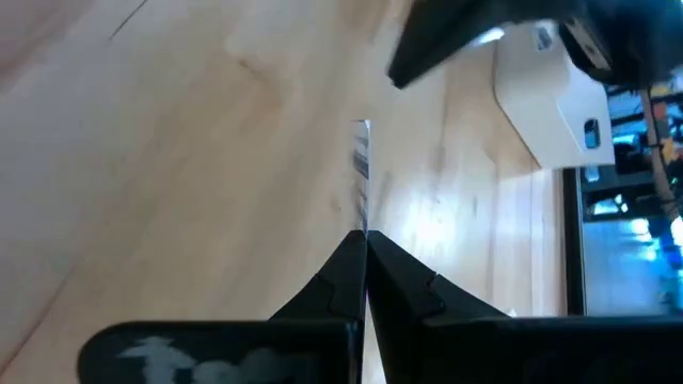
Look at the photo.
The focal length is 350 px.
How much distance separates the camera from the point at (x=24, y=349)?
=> about 0.105 m
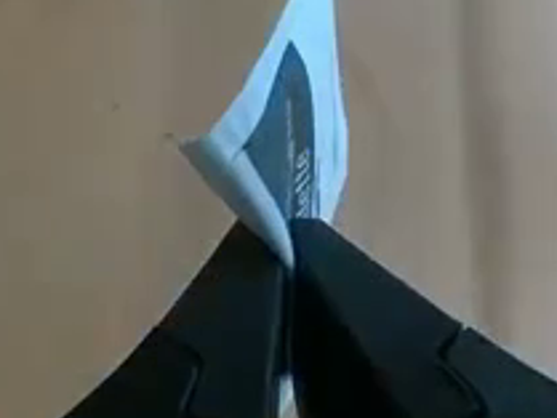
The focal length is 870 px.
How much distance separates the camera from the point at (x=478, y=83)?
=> about 0.220 m
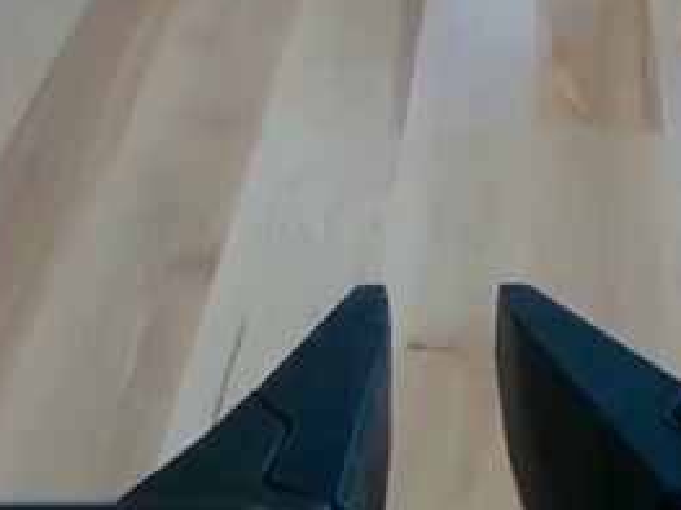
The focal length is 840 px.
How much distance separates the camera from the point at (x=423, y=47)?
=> about 0.300 m
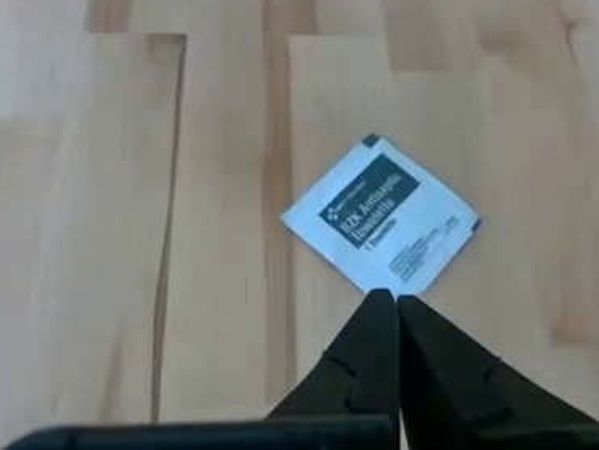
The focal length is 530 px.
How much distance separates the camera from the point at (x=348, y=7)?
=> about 0.241 m
